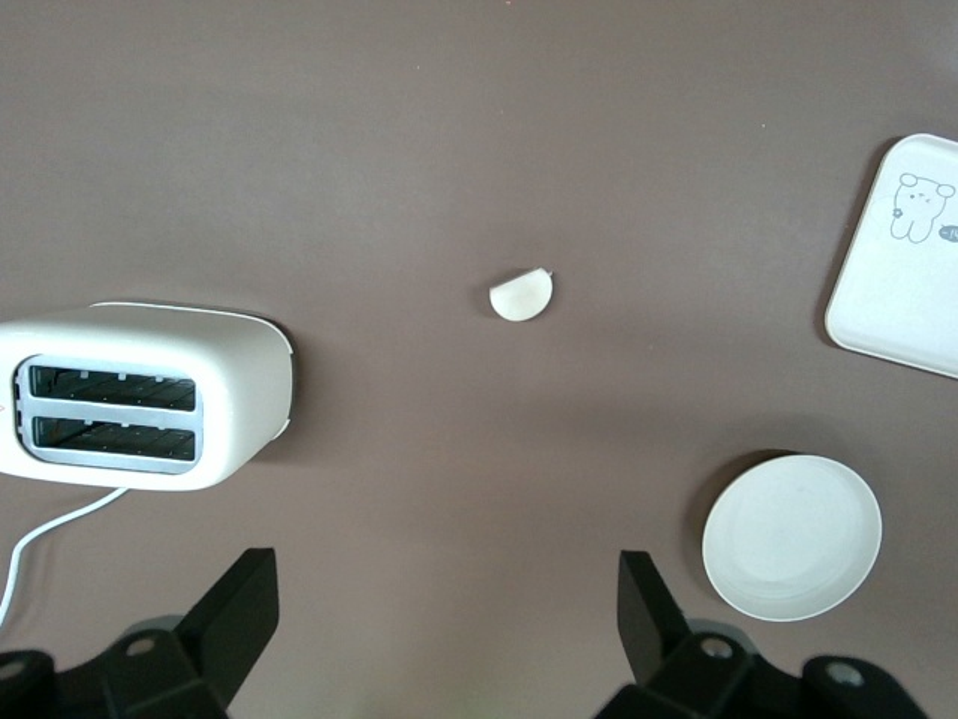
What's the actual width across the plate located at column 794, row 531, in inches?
7.9 in

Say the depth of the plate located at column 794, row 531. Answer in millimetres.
656 mm

